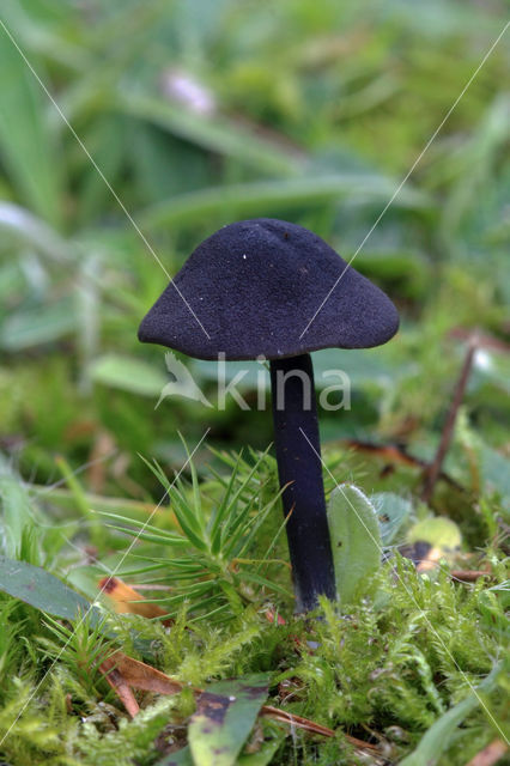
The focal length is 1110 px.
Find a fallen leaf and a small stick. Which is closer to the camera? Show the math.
Fallen leaf: at (131, 600), depth ~ 11.4 cm
Small stick: at (449, 421), depth ~ 13.9 cm
Compare the depths: 11.4 < 13.9
Closer to the camera: fallen leaf
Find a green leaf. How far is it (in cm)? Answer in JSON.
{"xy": [277, 198], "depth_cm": 19.0}
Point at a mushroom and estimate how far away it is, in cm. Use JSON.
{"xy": [279, 329], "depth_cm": 9.6}
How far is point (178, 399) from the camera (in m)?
0.175
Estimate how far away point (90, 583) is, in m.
0.116
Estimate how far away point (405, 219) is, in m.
0.209
